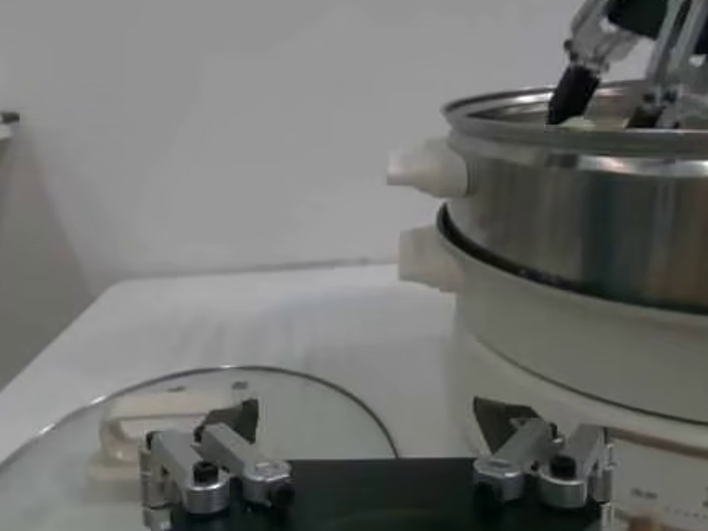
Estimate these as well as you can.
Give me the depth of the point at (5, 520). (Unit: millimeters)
322 mm.
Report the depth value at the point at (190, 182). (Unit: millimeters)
666 mm.
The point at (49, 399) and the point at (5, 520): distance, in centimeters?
14.1 cm.
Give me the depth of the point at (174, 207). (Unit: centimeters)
67.6 cm.
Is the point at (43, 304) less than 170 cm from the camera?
Yep.
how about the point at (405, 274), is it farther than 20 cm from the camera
Yep.
